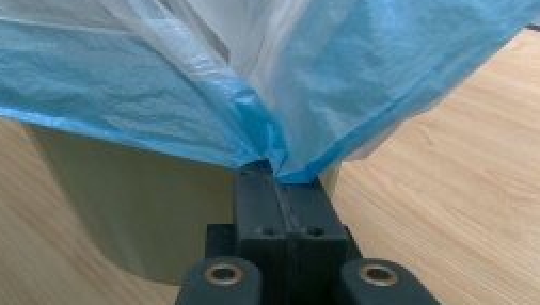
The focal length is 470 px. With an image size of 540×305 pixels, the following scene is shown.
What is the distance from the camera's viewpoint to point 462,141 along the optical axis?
13.14 inches

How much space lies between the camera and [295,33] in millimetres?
109

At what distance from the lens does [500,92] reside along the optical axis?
380 mm

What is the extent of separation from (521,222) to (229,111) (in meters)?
0.230

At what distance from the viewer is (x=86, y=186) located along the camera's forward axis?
0.203 meters

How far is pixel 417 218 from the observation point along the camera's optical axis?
28.1 cm

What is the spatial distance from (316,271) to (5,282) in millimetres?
233

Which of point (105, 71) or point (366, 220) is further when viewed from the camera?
point (366, 220)

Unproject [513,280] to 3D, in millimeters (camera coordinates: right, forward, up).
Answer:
(125, 248, -67)

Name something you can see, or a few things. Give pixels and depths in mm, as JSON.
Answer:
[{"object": "green bin", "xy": [133, 216], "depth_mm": 207}]

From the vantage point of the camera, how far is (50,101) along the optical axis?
0.126m

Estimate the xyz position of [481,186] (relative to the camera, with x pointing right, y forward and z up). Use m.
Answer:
(0.131, 0.300, -0.022)

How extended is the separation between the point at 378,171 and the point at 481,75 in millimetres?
154

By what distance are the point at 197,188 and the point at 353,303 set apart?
4.94 inches

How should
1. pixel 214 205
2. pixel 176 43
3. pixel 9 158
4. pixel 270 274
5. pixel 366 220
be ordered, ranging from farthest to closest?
1. pixel 9 158
2. pixel 366 220
3. pixel 214 205
4. pixel 176 43
5. pixel 270 274

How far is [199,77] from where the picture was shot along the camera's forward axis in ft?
0.379

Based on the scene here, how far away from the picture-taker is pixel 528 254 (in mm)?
260

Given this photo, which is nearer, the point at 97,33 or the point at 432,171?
the point at 97,33
